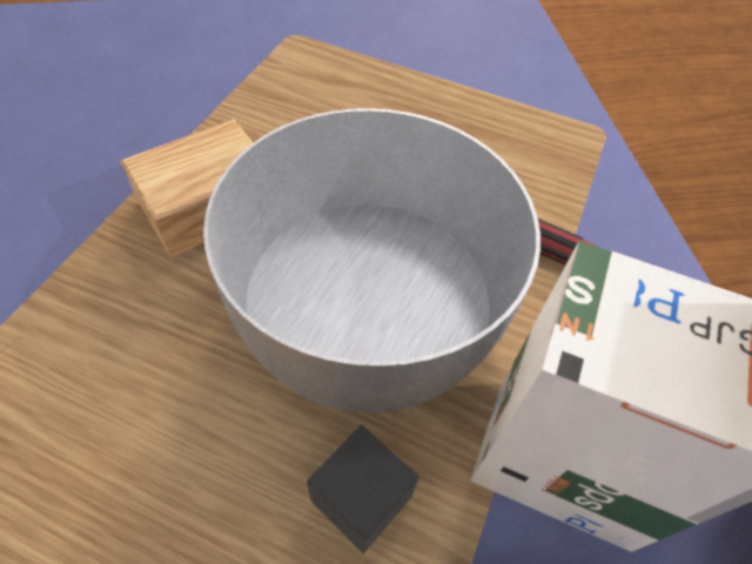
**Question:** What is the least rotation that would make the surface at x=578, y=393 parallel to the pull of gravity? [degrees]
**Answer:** 0

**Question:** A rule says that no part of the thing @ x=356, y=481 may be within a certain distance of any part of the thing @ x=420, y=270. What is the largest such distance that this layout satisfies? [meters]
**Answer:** 0.011

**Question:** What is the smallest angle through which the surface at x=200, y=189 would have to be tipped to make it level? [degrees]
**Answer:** 1

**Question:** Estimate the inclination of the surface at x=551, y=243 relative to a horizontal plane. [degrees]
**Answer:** 52

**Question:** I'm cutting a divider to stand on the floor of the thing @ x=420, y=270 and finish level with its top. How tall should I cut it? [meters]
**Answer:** 0.064

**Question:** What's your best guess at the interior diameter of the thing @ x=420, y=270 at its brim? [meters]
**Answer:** 0.144

